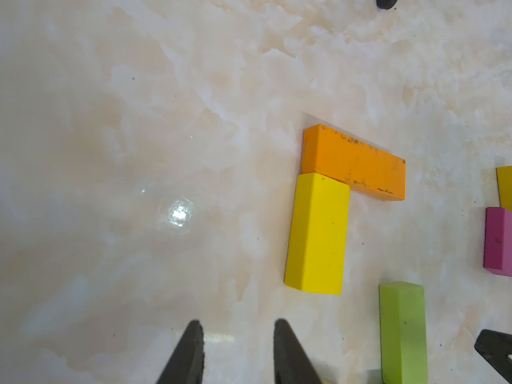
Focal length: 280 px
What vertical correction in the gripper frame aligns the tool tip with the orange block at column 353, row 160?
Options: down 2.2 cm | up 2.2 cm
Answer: up 2.2 cm
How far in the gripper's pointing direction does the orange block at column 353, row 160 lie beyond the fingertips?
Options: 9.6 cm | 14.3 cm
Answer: 9.6 cm
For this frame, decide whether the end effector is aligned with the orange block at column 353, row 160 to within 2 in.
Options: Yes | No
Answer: No
